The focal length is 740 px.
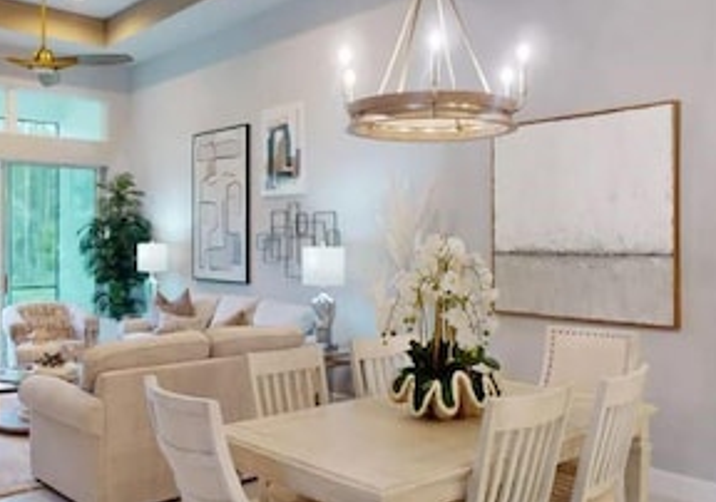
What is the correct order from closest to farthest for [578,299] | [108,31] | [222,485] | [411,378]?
[222,485] < [411,378] < [578,299] < [108,31]

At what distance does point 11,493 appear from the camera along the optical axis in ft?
15.0

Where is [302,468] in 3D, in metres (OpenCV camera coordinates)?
(-0.16, 0.69, 2.37)

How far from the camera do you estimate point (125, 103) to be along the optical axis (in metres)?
9.94

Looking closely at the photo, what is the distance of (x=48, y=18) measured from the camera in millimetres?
8723

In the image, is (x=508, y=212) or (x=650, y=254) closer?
(x=650, y=254)

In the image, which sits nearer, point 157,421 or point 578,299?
point 157,421

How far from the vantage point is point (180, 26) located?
8.10m

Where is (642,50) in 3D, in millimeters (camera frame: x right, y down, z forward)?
(1642, -1148, 4138)

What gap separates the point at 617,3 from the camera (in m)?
4.29

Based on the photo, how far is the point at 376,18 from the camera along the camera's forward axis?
6090 mm

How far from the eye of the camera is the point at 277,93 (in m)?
7.30

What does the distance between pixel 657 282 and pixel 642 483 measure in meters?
1.37

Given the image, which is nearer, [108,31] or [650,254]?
[650,254]

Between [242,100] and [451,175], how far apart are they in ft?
10.1

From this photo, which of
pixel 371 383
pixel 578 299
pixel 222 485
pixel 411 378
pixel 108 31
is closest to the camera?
pixel 222 485

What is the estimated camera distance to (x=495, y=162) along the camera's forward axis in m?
5.03

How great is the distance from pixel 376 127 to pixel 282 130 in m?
4.35

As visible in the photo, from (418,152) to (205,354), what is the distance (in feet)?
7.59

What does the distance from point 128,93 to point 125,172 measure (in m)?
0.98

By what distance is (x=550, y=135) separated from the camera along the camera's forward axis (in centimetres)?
464

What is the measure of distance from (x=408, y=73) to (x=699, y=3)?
7.87ft

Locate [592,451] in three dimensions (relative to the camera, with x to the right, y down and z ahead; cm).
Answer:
(83, 71, 247)
